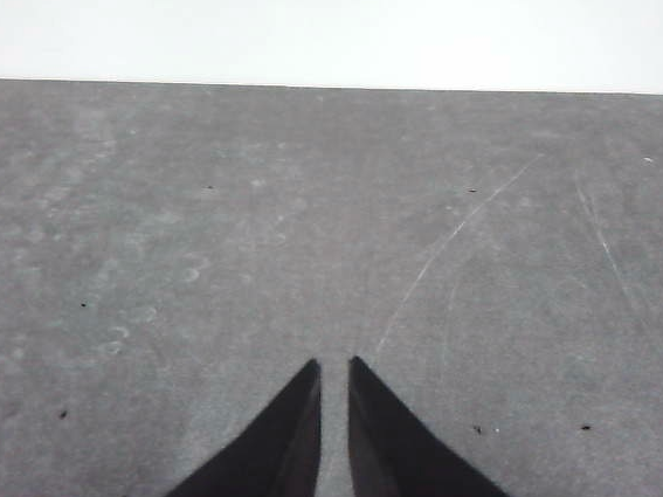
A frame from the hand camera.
The surface at <412, 168> or the surface at <214, 244>, farther from camera? Answer: the surface at <412, 168>
The surface at <222, 191> or the surface at <302, 333>, farther from camera? Answer: the surface at <222, 191>
The surface at <345, 460> or the surface at <324, 15>, farther from camera? Answer: the surface at <324, 15>
Tell me how far into the scene the surface at <437, 458> sits, measured from the camera. Answer: 7.9 cm
